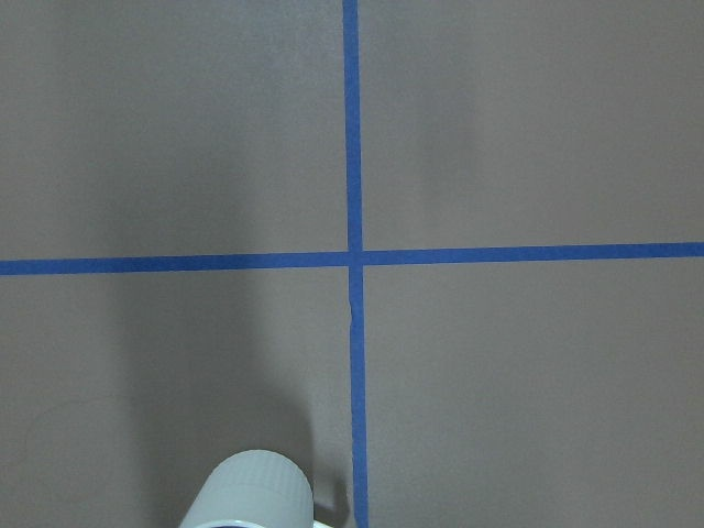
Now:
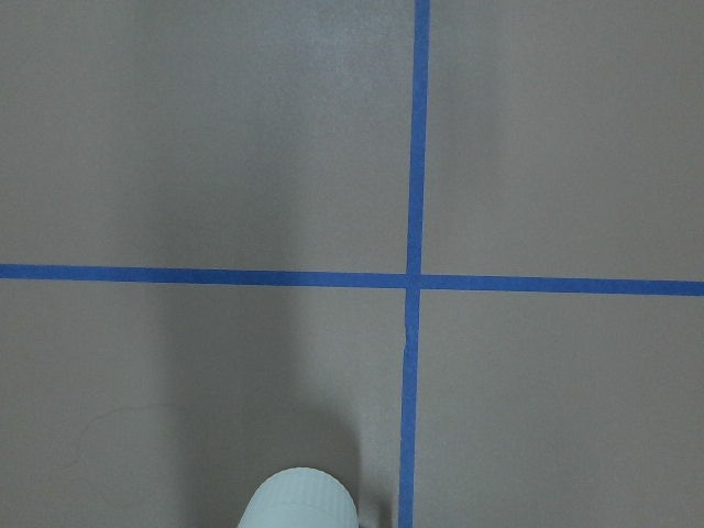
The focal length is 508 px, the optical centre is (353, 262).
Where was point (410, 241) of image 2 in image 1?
[351, 218]
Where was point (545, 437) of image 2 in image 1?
[493, 404]
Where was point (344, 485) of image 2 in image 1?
[298, 464]
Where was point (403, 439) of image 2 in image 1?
[354, 415]
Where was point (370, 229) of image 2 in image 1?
[309, 208]
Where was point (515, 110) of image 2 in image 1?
[447, 82]
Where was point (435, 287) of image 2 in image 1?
[377, 263]
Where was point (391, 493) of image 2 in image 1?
[345, 469]
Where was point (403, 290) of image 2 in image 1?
[346, 268]
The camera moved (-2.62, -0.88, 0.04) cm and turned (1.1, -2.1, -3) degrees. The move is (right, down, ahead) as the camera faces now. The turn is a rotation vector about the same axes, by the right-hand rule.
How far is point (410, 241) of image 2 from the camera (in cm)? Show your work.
In image 1: (351, 218)
Lens distortion: small
Corrected for the turn = (351, 218) rotated by (-1.1, 2.1, 3) degrees = (372, 228)
Shift in x = 372 − 410 = -38 px
Pixels from centre = 372 − 353 = 19 px
Depth = (focal length × move right − pixels from centre × move ahead) ÷ shift = (508 × (-2.62) − 19 × 0.04) ÷ (-38) = (-1330.96 − 0.76) ÷ (-38) = -1331.72 ÷ (-38) = 35.0 cm
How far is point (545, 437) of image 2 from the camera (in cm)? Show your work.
In image 1: (493, 404)
Lens distortion: small
Corrected for the turn = (493, 404) rotated by (-1.1, 2.1, 3) degrees = (506, 424)
Shift in x = 506 − 545 = -39 px
Pixels from centre = 506 − 353 = 153 px
Depth = (focal length × move right − pixels from centre × move ahead) ÷ shift = (508 × (-2.62) − 153 × 0.04) ÷ (-39) = (-1330.96 − 6.12) ÷ (-39) = -1337.08 ÷ (-39) = 34.3 cm
